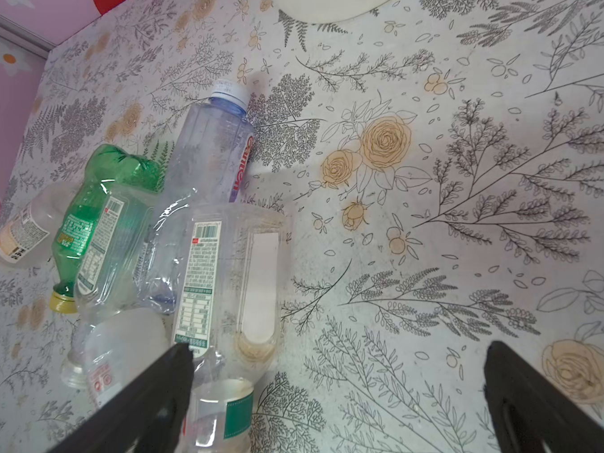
Printing this photo line by line beginning at the top, would the white label at <92, 264> start printing earlier than the green bottle at <113, 165>?
No.

If rows were numbered upward starting from the bottom edge, which of the green bottle at <113, 165> or the white label at <92, 264> would be in a lower-numbered row?
The white label.

